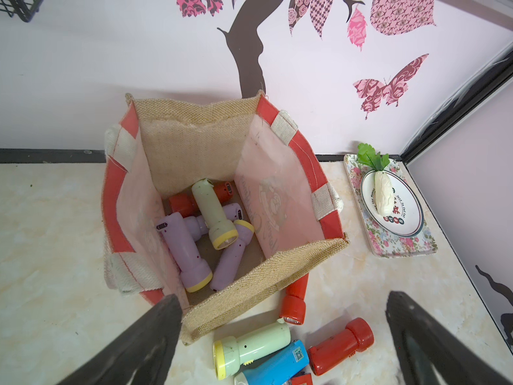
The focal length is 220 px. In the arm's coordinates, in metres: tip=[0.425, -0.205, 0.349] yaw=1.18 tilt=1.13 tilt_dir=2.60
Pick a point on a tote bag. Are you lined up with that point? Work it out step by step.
Tote bag: at (188, 144)
Spot straight below the gripper: (223, 341)
Gap right in the image ≈ -0.096 m
Gap up in the image ≈ 0.216 m
Image right, in the arm's axes = (cos(yaw), sin(yaw)) = (cos(1.18), sin(1.18)) = (0.381, 0.925)
Image up, in the arm's axes = (-sin(yaw), cos(yaw)) = (-0.925, 0.381)
Move = gap right · image right + gap up · image up = -0.096 · (0.381, 0.925) + 0.216 · (-0.925, 0.381) = (-0.236, -0.007) m
New position = tip + move = (0.425, -0.205) + (-0.236, -0.007) = (0.189, -0.212) m
Distance to move = √((-0.236)² + (-0.007)²) = 0.236 m
Lined up (within 0.02 m)? 0.236 ≥ 0.02, so no
